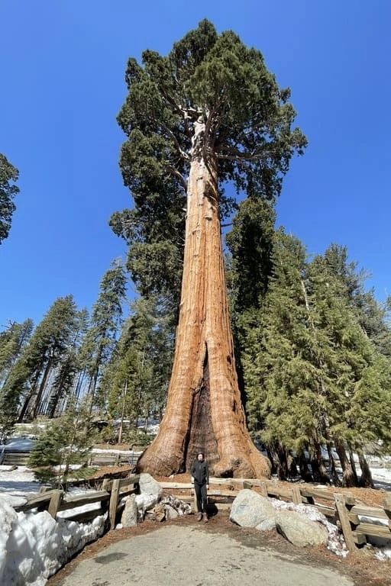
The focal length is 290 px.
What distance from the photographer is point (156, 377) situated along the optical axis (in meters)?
23.6

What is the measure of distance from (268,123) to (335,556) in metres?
14.4

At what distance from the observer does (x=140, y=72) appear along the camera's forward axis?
42.7 feet

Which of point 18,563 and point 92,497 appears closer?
point 18,563

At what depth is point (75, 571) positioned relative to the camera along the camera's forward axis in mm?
3273

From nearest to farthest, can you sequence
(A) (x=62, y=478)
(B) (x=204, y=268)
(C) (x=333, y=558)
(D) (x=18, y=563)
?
(D) (x=18, y=563) → (C) (x=333, y=558) → (A) (x=62, y=478) → (B) (x=204, y=268)

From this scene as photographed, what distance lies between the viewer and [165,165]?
13320mm

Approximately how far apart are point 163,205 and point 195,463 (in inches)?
479

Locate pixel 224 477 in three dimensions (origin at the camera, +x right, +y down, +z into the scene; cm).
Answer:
(67, 431, 670)

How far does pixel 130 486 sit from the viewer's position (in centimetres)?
581

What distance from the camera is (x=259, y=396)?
12.2 meters

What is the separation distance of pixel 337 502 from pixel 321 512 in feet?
2.60

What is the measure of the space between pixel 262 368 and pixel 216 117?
11.0 m

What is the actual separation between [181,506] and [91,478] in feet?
15.0

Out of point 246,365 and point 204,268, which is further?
point 246,365

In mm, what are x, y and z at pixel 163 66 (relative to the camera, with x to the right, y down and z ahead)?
(-1407, -9850, 12422)

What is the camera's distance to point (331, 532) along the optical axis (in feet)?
14.7

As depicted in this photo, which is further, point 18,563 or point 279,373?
point 279,373

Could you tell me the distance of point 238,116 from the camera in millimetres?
10602

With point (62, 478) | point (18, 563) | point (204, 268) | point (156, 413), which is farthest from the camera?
point (156, 413)

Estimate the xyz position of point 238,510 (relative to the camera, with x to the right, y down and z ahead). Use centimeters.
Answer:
(75, 379, 498)

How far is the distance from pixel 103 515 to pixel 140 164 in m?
12.7

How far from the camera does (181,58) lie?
1345 cm
